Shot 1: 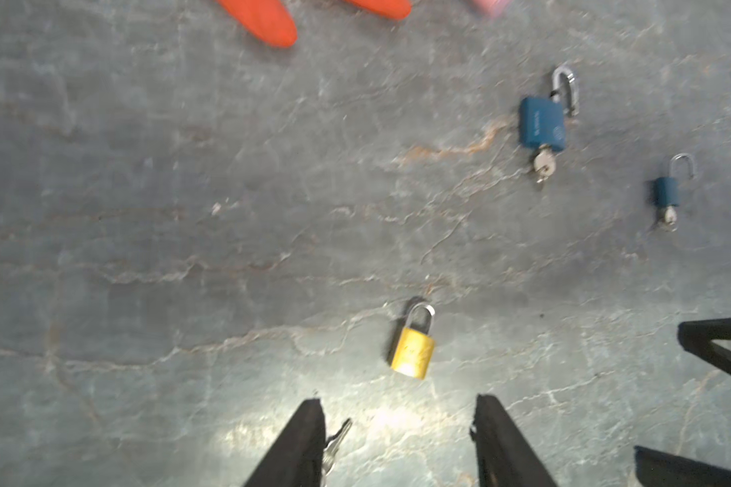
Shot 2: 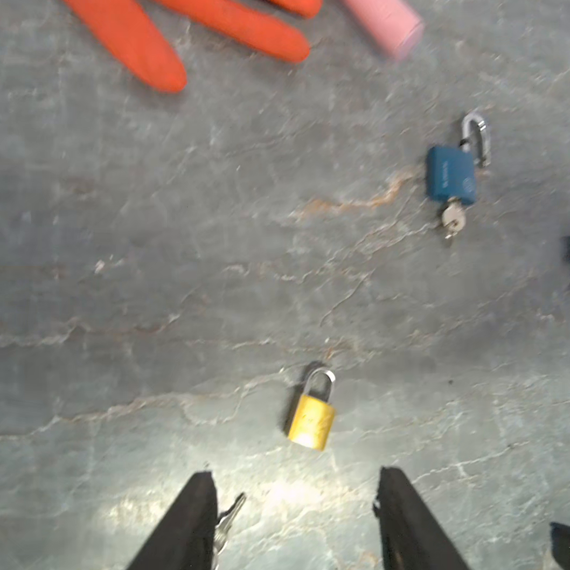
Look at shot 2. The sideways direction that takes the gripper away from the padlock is left.
